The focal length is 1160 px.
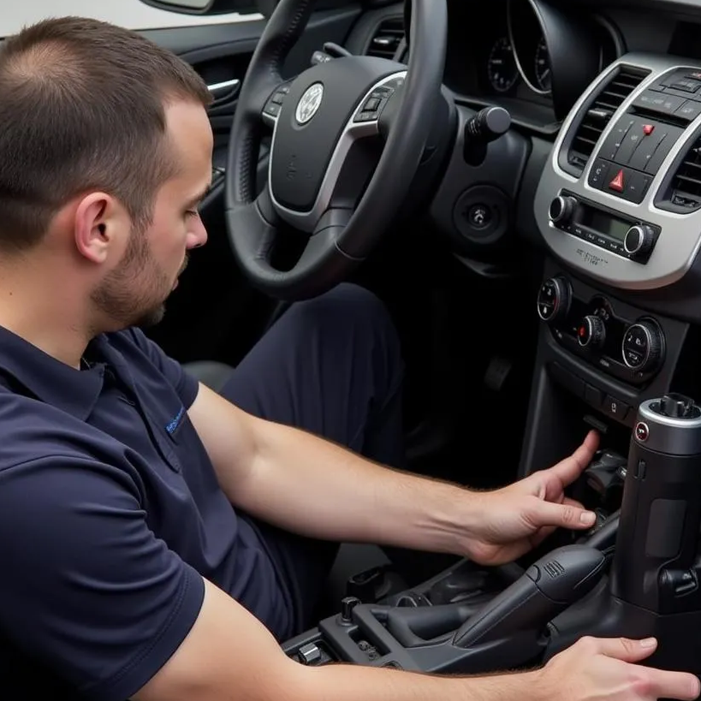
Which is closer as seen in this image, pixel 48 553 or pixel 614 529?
pixel 48 553

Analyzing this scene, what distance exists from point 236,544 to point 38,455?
1.61ft

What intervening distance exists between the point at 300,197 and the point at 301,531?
0.49m

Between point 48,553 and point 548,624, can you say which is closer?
point 48,553

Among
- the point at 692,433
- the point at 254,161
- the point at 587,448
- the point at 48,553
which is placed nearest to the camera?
the point at 48,553

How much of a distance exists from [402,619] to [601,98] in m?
0.72

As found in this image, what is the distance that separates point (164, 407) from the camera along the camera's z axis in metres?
1.36

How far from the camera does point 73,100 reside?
1.06 m

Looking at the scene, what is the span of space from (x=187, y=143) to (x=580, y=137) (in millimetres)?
610

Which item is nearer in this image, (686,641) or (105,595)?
(105,595)

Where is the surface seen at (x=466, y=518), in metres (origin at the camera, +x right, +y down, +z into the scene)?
(0.15, 0.22, 1.54)

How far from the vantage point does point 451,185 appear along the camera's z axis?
1.70m

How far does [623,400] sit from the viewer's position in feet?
4.72

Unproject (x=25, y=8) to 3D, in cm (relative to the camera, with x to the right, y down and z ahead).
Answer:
(-106, -111, 379)

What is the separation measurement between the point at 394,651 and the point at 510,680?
155 millimetres

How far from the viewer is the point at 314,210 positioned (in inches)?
65.3

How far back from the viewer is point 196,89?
3.88 ft

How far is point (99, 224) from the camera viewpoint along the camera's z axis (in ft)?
3.54

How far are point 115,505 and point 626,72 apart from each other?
91cm

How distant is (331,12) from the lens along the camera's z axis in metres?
2.35

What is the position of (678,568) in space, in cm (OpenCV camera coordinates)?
(38, 25, 134)

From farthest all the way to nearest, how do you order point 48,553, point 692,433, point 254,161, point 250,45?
1. point 250,45
2. point 254,161
3. point 692,433
4. point 48,553

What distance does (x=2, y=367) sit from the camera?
1041mm
